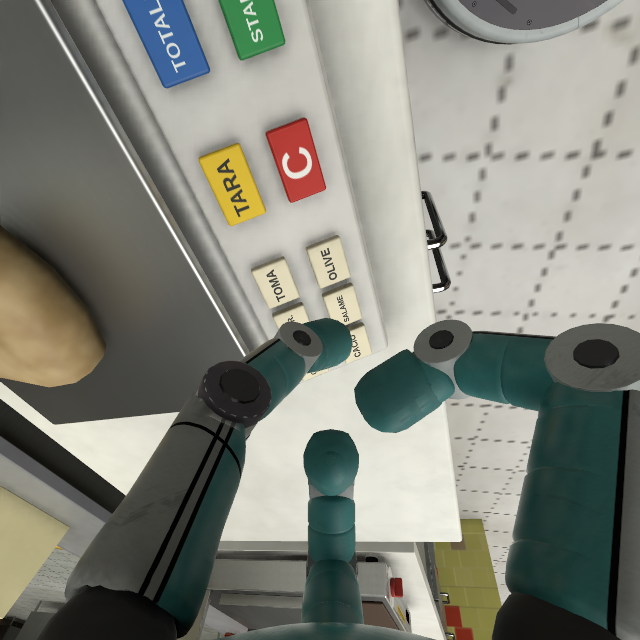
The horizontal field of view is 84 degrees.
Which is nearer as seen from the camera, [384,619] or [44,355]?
[44,355]

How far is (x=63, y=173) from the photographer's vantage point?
0.225 m

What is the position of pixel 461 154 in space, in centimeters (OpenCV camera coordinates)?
(43.1, -50.4, 108.6)

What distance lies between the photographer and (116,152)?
21.4 centimetres

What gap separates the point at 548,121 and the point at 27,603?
10423 millimetres

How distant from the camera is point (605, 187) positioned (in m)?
1.103

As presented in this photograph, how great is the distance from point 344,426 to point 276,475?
21.3 centimetres

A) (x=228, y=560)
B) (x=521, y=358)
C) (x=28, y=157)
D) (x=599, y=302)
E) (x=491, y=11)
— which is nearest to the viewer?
(x=521, y=358)

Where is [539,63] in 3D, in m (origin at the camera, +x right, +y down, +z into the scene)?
(0.573, -0.669, 0.930)

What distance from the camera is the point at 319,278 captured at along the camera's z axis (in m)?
0.305

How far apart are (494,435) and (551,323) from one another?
0.805m

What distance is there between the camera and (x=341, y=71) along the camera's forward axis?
0.854ft

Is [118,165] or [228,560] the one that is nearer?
[118,165]

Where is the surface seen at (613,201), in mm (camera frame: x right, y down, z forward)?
(928, -374, 1126)

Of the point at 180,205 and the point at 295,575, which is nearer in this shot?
the point at 180,205

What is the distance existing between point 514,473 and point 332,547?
254.4 cm

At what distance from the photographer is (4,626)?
7.907 meters

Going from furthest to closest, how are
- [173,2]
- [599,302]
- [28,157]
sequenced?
[599,302] > [28,157] > [173,2]

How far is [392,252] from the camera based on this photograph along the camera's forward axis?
0.348 metres

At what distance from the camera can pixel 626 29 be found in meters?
0.872

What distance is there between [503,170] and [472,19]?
49.2 centimetres

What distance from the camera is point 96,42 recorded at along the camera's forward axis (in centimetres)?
20.2

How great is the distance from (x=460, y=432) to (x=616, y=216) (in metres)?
1.274
